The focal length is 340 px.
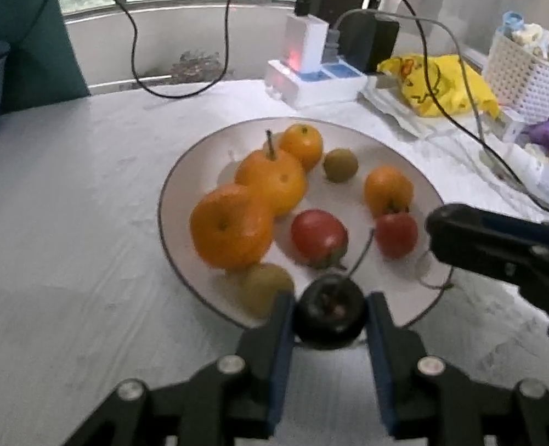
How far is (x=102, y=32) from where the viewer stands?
131.3cm

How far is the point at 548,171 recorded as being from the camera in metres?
0.25

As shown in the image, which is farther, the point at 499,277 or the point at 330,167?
the point at 330,167

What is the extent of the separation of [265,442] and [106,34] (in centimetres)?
179.0

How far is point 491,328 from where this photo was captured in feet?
0.57

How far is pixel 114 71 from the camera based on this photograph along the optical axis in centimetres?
147.7

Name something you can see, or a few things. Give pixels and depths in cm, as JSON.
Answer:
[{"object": "dark stemmed fruit", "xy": [330, 310], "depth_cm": 10.7}, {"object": "white plate", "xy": [177, 249], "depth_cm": 16.3}]

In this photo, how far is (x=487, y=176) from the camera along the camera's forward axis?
28.3cm

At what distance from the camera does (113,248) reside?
0.19 meters

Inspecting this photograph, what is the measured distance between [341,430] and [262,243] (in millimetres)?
100

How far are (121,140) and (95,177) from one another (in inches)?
1.92

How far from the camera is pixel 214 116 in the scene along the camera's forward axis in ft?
0.98

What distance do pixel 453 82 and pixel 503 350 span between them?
0.832 feet

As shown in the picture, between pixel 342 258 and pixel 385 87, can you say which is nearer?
pixel 342 258

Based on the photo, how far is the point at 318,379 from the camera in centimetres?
15.1

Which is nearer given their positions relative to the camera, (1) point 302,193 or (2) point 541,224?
(2) point 541,224

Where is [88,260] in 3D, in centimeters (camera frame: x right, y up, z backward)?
(-11.3, -2.2, -17.9)

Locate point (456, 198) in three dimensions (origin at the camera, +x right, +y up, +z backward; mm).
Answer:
(152, 20, -254)
